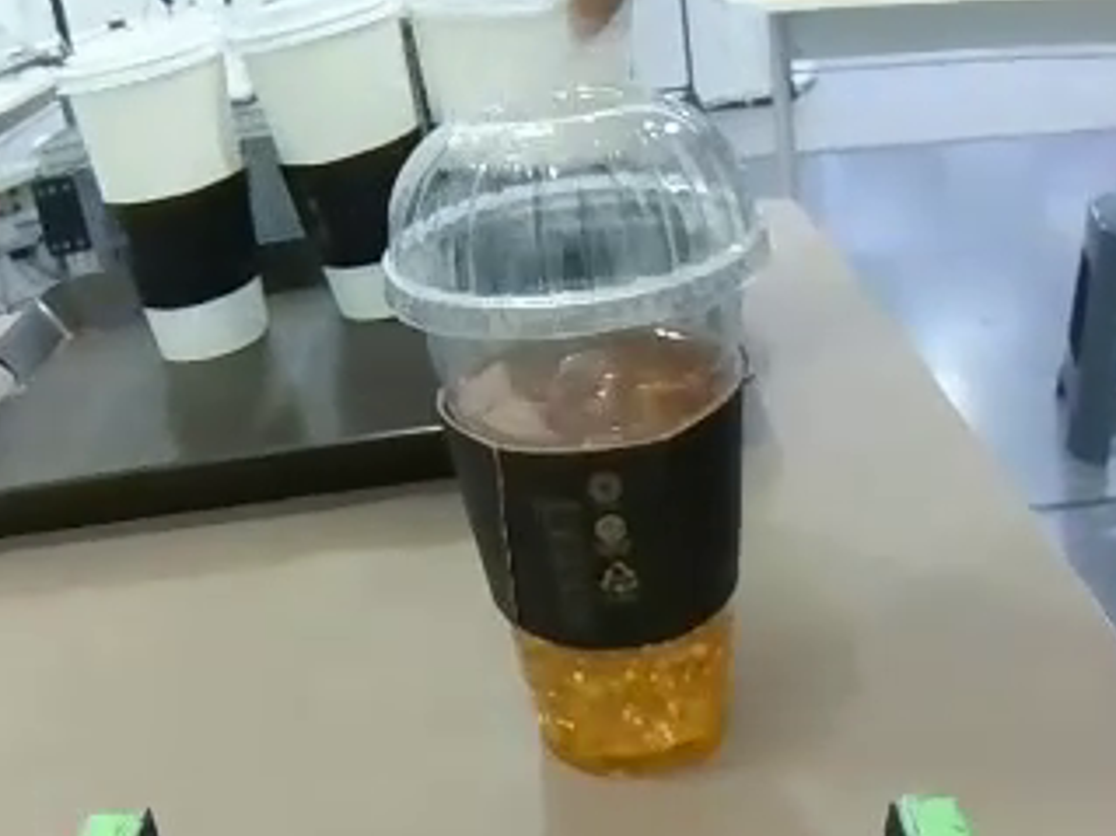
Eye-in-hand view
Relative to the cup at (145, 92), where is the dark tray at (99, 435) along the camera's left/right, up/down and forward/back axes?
left by 26 millimetres; down by 161 millimetres; forward by 26 millimetres
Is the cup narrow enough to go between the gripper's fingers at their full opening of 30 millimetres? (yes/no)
no
